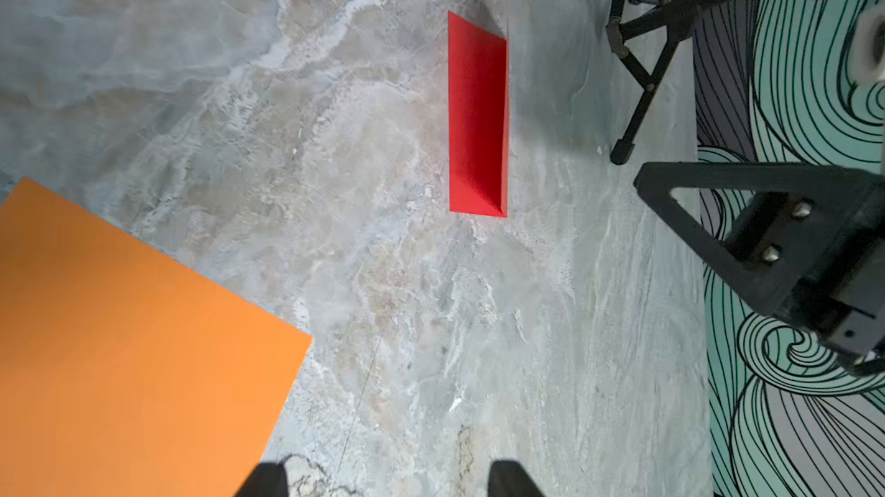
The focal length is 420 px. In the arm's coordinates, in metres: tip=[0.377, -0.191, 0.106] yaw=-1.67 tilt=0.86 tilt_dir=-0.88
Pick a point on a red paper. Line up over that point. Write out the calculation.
Red paper: at (479, 110)
Where the gripper would land: (235, 396)
Error right in the picture ≈ 0.156 m
Error up in the picture ≈ 0.153 m
Picture right, in the arm's axes = (cos(yaw), sin(yaw)) = (cos(-1.67), sin(-1.67)) = (-0.099, -0.995)
Picture up, in the arm's axes = (-sin(yaw), cos(yaw)) = (0.995, -0.099)
Move = error right · picture right + error up · picture up = 0.156 · (-0.099, -0.995) + 0.153 · (0.995, -0.099) = (0.137, -0.170) m
Target = tip + move = (0.377, -0.191) + (0.137, -0.170) = (0.514, -0.361) m
Length of the move = √(0.137² + (-0.170)²) = 0.218 m
Lined up already (within 0.02 m)? 0.218 ≥ 0.02, so no
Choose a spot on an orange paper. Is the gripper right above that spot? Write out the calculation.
Orange paper: at (23, 473)
Where the gripper would land: (235, 396)
Error right in the picture ≈ -0.066 m
Error up in the picture ≈ -0.013 m
Picture right, in the arm's axes = (cos(yaw), sin(yaw)) = (cos(-1.67), sin(-1.67)) = (-0.099, -0.995)
Picture up, in the arm's axes = (-sin(yaw), cos(yaw)) = (0.995, -0.099)
Move = error right · picture right + error up · picture up = -0.066 · (-0.099, -0.995) + (-0.013) · (0.995, -0.099) = (-0.006, 0.067) m
Target = tip + move = (0.377, -0.191) + (-0.006, 0.067) = (0.371, -0.124) m
Length of the move = √((-0.006)² + 0.067²) = 0.067 m
Lined up (within 0.02 m)? 0.067 ≥ 0.02, so no
